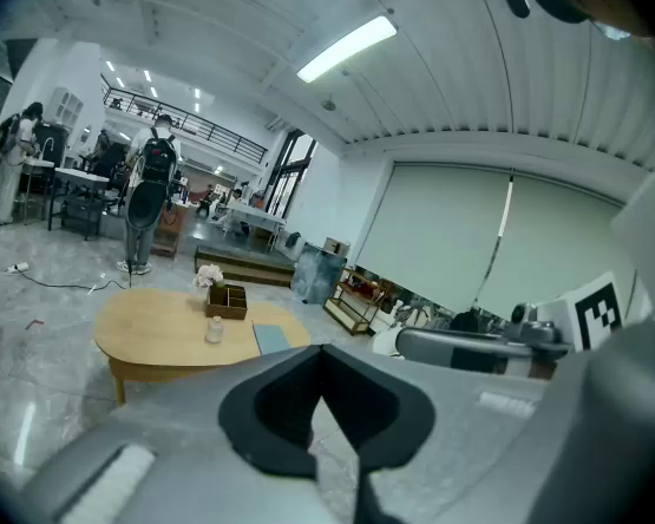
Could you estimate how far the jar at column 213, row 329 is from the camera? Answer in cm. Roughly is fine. 57 centimetres
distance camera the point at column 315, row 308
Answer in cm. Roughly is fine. 235 centimetres
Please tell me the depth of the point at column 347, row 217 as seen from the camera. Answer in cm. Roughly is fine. 276 centimetres
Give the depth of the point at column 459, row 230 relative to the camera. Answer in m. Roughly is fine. 1.78 metres
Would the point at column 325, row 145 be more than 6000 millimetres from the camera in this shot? nope
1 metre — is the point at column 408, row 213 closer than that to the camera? nope
